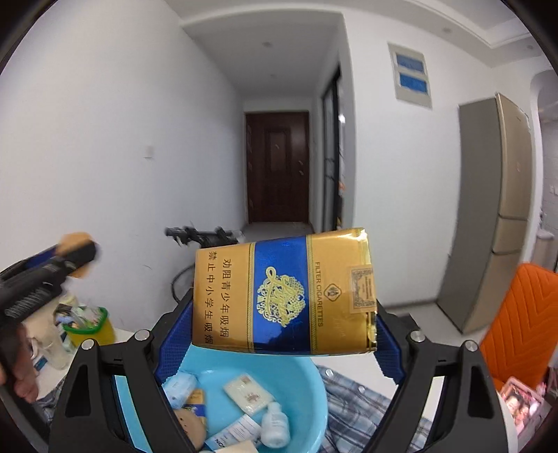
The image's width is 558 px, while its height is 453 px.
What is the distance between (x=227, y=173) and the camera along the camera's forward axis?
2508mm

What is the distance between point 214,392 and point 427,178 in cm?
149.5

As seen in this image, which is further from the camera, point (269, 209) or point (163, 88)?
point (269, 209)

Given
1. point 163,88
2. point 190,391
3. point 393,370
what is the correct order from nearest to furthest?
1. point 393,370
2. point 190,391
3. point 163,88

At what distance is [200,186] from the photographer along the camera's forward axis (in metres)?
1.729

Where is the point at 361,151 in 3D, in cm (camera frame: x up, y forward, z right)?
(48.4, 112.9, 49.0)

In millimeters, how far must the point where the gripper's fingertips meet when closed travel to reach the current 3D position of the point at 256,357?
227

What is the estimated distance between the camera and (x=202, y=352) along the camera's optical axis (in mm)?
297

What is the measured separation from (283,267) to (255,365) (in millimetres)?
277

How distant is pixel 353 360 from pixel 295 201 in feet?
11.423

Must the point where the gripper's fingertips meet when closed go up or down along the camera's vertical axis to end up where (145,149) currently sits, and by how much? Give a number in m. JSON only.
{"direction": "up", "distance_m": 0.491}

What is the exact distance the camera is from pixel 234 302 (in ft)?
0.301

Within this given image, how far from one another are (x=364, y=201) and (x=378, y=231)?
223 mm

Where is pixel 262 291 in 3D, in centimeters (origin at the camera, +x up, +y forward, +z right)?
(-2.5, 9.0, -0.7)

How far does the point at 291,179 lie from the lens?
11.827 feet

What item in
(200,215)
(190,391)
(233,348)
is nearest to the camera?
(233,348)

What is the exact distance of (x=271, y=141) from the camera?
3.422 metres

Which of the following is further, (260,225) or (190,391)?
(260,225)

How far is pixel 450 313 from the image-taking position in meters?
1.194

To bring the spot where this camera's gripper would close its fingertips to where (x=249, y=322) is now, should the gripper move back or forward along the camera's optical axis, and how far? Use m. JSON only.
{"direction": "back", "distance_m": 0.042}

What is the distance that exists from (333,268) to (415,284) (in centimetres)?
169.9

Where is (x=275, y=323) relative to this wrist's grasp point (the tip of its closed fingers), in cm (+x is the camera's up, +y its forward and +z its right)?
(-0.1, -4.4, -0.2)

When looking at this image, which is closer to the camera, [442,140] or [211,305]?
[211,305]

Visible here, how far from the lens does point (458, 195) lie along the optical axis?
1.089 meters

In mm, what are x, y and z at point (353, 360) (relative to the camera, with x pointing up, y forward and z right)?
(-251, 349, 148)

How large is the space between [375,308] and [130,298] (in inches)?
44.41

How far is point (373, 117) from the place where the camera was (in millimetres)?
1044
